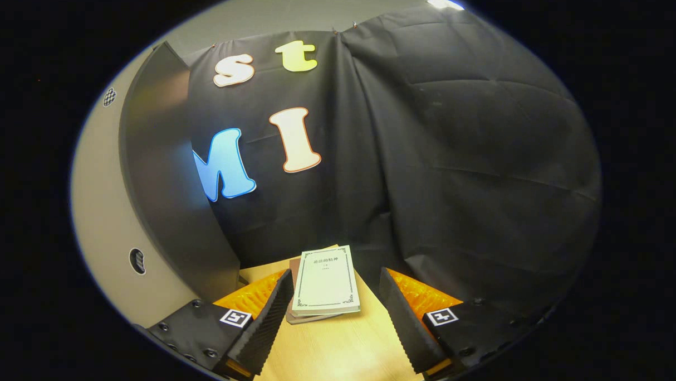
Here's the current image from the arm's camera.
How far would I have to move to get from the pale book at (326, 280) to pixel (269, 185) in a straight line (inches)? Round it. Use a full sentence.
From the pale book at (326, 280) to pixel (269, 185) it is 19 in.

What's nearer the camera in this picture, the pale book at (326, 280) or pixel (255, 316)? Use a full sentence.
Comparing the pale book at (326, 280) with pixel (255, 316), the nearer to the camera is pixel (255, 316).

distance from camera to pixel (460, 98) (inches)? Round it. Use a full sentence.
The range from the camera to pixel (460, 98) is 16 in.

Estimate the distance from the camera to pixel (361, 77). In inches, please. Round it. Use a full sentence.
Relative to the camera, pixel (361, 77) sits at a depth of 27 in.

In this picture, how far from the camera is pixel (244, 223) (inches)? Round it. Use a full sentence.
From the lens, pixel (244, 223) is about 26 in away.

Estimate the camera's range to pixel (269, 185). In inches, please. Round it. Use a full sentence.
From the look of it, pixel (269, 185) is 27 in from the camera.

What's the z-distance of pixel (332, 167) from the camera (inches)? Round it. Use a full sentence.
Along the camera's viewing axis, pixel (332, 167) is 31 in out.

